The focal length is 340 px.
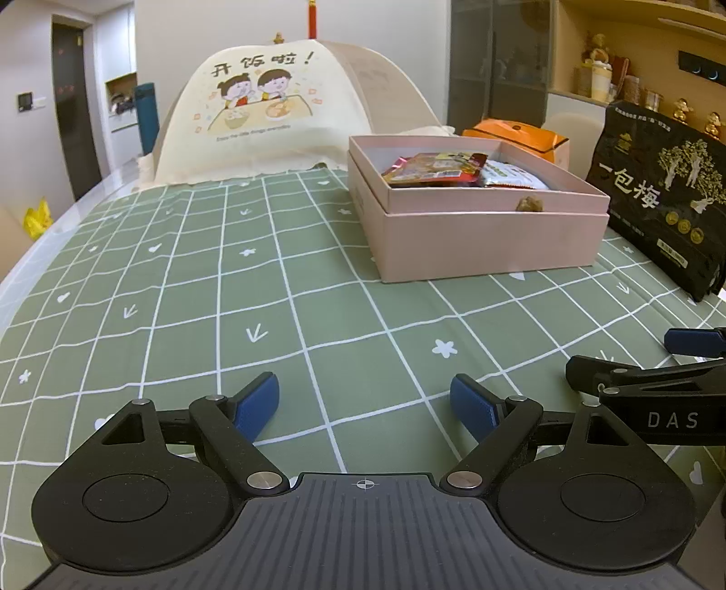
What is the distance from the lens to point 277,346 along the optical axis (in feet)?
0.585

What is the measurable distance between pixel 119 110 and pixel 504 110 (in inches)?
151.58

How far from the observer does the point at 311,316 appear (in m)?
0.198

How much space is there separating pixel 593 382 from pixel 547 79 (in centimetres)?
145.4

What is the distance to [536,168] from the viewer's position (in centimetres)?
30.4

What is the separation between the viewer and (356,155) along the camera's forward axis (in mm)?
287

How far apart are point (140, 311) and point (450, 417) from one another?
0.209 meters

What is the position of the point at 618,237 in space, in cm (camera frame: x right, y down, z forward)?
(29.1, -7.1, 30.3)

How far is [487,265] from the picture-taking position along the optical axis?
0.227 metres

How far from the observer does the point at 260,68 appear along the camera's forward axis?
1.415ft

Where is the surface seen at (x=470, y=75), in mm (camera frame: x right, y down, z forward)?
(565, -1198, 1460)

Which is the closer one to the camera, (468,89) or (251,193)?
(251,193)

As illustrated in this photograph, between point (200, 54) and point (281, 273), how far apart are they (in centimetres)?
178.7

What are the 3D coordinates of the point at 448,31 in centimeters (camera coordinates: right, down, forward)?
(49.0, -154.8, 146.6)

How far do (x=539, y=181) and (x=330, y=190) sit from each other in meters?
0.225

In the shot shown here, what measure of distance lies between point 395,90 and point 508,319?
0.663 m

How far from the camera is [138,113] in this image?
0.653 m

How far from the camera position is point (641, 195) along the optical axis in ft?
0.886

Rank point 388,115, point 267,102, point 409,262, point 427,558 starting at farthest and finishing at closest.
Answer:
point 388,115 > point 267,102 > point 409,262 > point 427,558

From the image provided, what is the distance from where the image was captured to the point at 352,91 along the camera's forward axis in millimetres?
437

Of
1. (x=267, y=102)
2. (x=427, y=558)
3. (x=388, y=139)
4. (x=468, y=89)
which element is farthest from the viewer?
(x=468, y=89)

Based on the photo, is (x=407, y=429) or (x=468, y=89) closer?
(x=407, y=429)

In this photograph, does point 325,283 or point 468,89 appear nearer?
point 325,283
